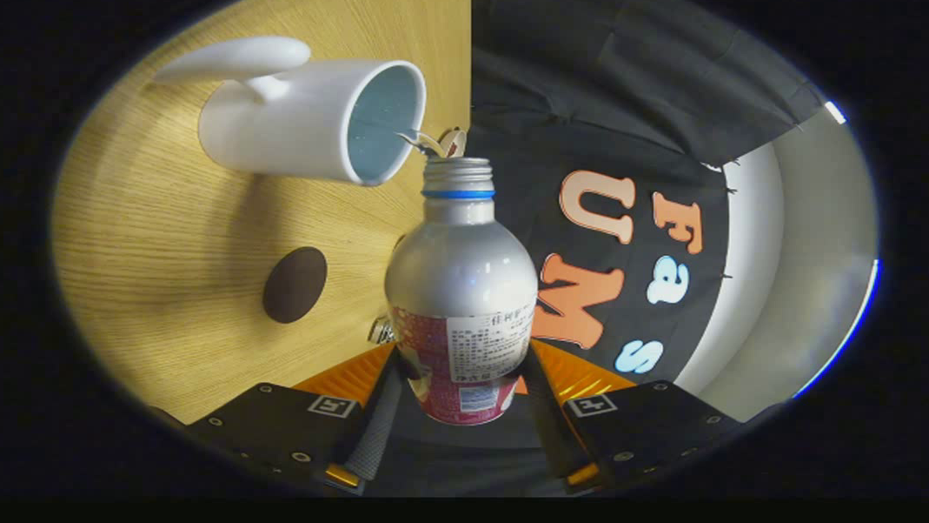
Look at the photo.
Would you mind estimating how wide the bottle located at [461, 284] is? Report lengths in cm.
It's about 6.1 cm across.
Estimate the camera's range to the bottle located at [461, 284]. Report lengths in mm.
Depth: 95 mm.
